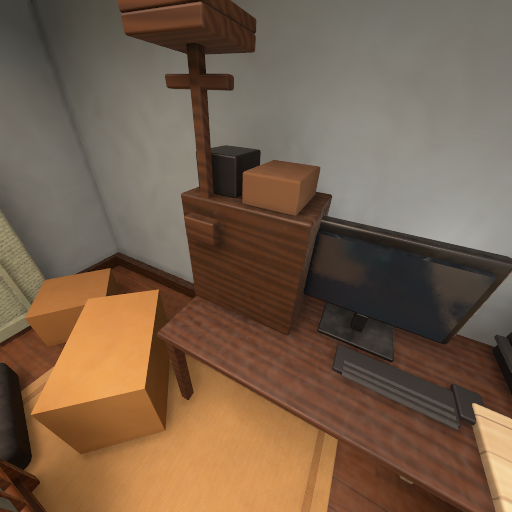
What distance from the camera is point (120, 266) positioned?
266.1 cm

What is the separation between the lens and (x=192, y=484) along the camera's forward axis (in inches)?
45.35

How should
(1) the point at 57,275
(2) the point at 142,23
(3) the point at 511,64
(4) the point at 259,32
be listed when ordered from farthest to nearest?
1. (1) the point at 57,275
2. (4) the point at 259,32
3. (3) the point at 511,64
4. (2) the point at 142,23

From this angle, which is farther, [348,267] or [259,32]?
[259,32]

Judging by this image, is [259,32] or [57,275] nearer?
[259,32]

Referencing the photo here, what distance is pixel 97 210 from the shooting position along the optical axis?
2.34 meters

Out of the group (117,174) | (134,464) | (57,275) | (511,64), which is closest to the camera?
(511,64)

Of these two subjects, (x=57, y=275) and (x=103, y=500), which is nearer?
(x=103, y=500)

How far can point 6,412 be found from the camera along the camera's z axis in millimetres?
1218

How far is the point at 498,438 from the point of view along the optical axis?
2.510 ft

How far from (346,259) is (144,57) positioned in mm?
1712

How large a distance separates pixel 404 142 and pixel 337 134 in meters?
0.30

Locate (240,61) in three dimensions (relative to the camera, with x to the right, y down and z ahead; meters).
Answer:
(-0.081, -1.015, 1.137)

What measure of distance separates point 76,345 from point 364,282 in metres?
1.53

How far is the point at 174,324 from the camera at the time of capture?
44.97 inches

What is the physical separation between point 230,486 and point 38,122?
2858 mm

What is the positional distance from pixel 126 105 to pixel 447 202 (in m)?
2.12

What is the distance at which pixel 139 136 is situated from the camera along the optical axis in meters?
1.69

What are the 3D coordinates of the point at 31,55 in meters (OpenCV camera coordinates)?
(-1.661, -1.483, 1.613)

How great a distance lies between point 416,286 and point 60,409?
159.3cm

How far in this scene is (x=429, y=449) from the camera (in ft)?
2.50

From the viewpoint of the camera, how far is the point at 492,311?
117.2cm

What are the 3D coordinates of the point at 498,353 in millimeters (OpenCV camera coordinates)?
(1166, 469, 1048)
